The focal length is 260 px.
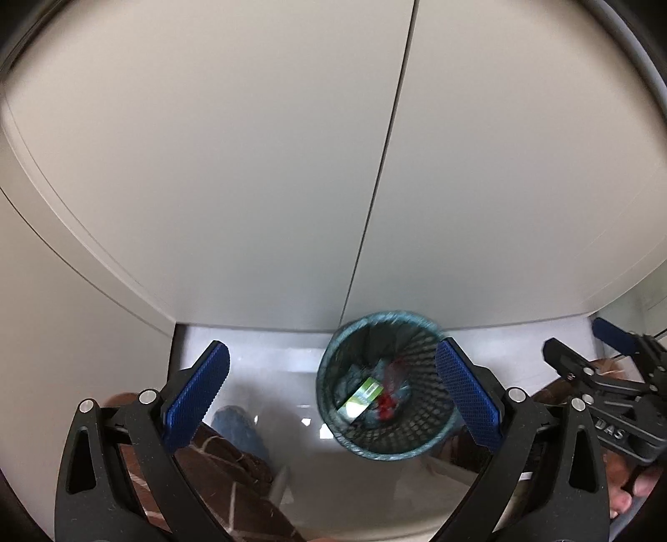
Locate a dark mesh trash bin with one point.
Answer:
[421, 434]

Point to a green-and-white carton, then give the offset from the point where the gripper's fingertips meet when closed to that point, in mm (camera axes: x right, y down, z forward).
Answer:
(362, 394), offset (75, 258, 442)

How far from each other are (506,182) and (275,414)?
687mm

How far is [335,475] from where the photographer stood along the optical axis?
20.70 inches

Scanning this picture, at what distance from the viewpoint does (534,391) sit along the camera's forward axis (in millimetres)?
622

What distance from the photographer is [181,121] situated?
141 mm

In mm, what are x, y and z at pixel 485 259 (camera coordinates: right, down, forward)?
(214, -20, 310)

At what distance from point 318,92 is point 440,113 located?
0.279ft

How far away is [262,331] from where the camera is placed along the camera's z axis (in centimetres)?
70.0

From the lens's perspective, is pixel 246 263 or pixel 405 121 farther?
pixel 246 263

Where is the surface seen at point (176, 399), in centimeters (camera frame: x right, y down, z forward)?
(-5.0, 4.1, 6.5)

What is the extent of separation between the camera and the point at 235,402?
1.971 ft

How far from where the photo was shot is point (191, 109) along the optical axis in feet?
0.443

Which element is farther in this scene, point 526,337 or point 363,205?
point 526,337

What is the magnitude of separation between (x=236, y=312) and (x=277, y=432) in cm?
34.9

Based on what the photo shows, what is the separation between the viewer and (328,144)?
174mm

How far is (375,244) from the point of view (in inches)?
11.38

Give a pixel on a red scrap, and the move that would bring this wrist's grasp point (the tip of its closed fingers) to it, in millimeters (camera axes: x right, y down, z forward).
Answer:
(387, 405), offset (146, 307, 467)

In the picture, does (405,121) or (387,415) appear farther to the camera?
(387,415)

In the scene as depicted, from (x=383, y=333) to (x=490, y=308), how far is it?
249mm
